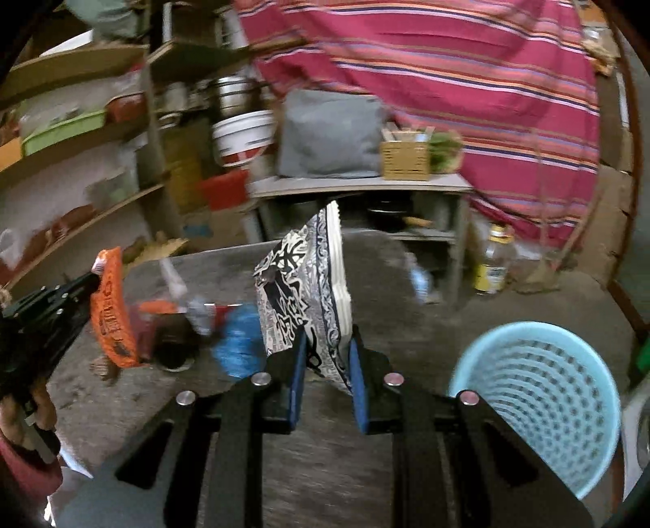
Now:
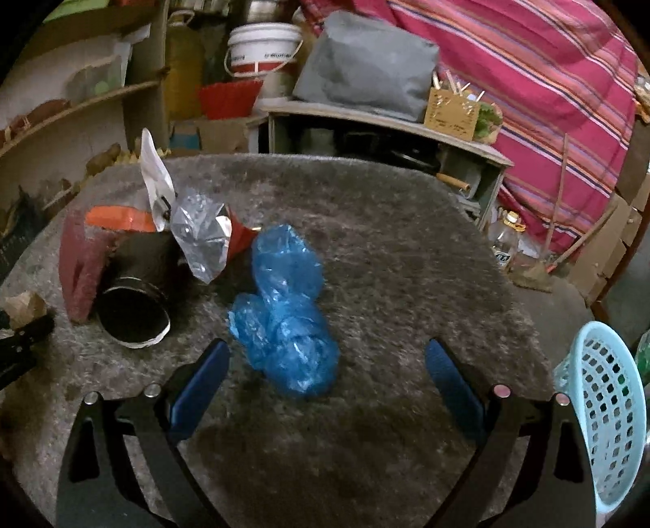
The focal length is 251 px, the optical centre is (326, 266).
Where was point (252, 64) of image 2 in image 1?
[236, 154]
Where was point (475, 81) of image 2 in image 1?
[431, 113]
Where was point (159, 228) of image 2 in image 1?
[179, 311]
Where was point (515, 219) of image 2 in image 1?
[500, 233]
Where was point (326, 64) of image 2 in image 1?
[297, 141]
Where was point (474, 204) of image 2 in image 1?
[447, 233]
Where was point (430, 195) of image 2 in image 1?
[363, 252]
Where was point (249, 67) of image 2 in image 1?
[234, 157]
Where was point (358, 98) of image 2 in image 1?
[327, 167]
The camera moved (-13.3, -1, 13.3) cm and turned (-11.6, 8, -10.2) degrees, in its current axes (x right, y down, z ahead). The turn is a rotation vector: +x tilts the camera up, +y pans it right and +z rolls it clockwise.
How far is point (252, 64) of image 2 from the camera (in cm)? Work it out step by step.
In image 1: (236, 154)
Lens distortion: too large to triangulate
Depth ~ 66.6 cm
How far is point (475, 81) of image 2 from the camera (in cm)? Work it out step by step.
In image 1: (431, 113)
Lens distortion: too large to triangulate
Depth ~ 66.2 cm
